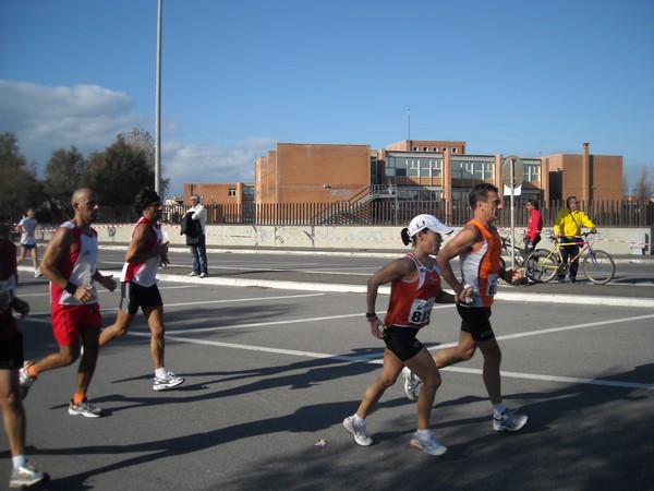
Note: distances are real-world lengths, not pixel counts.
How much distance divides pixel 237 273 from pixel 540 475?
14.1m

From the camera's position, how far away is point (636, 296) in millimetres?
12344

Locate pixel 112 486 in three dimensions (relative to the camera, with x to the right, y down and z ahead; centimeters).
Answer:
(-138, 155, 414)

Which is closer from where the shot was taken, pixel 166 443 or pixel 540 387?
pixel 166 443

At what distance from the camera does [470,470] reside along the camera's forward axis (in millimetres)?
4363

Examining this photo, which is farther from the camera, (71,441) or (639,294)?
(639,294)

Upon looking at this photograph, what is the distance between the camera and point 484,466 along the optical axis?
14.6 feet

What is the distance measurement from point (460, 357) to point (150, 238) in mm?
3226

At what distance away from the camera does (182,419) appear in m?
5.52

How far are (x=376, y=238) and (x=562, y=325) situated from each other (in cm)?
2408

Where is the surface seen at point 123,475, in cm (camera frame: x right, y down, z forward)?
(-136, 154, 432)

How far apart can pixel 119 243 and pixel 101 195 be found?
1762 cm

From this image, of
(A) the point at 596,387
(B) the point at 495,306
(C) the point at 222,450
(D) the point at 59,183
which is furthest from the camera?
(D) the point at 59,183

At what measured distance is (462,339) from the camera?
17.8 ft

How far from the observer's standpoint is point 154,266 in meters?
6.54

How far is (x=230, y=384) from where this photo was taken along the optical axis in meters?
6.67

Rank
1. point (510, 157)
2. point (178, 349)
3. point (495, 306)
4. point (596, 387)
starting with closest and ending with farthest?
point (596, 387) → point (178, 349) → point (495, 306) → point (510, 157)

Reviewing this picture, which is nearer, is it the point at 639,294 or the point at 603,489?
the point at 603,489

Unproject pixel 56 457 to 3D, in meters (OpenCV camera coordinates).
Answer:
(-1.95, 1.53, 4.63)

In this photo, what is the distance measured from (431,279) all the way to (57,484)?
2879 millimetres

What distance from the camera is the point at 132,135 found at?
76.8 meters

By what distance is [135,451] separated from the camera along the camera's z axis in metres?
4.75

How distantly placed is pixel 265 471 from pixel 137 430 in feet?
4.66
